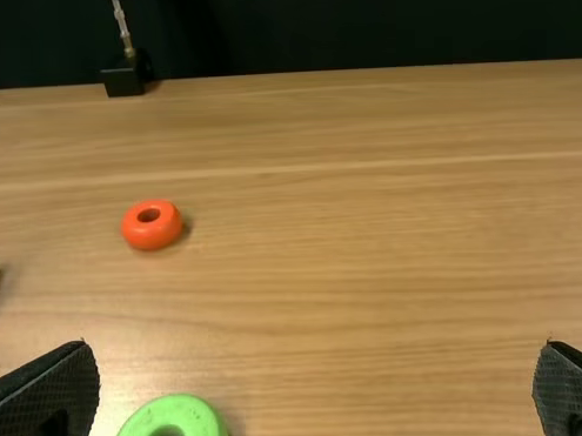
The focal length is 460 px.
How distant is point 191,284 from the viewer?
0.315 meters

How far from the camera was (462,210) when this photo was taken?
1.154ft

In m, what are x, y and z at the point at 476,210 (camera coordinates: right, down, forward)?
(0.145, -0.006, 0.350)

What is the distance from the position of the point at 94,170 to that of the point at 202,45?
342 mm

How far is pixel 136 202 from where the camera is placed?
15.52 inches

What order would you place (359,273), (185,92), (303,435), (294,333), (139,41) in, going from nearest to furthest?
1. (303,435)
2. (294,333)
3. (359,273)
4. (185,92)
5. (139,41)

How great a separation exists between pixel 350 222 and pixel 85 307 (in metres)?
0.194

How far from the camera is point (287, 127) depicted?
18.84 inches

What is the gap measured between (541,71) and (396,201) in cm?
34.0

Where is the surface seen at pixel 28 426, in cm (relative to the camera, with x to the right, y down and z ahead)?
(-4.3, 3.4, 7.8)

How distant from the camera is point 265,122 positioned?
1.614 ft

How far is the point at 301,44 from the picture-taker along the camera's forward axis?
0.679 meters

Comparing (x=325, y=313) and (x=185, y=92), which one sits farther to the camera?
(x=185, y=92)

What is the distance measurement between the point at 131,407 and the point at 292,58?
57.0 centimetres

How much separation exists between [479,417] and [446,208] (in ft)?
0.560

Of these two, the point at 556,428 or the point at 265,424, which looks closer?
the point at 556,428

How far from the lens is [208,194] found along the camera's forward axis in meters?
0.395

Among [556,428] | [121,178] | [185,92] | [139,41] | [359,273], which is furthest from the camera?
[139,41]

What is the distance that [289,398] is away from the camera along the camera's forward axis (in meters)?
0.244

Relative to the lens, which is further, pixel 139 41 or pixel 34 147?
pixel 139 41

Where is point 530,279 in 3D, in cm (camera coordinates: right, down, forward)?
(15.7, 4.0, 29.2)

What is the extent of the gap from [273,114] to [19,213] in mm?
262

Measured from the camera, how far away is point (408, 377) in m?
0.247
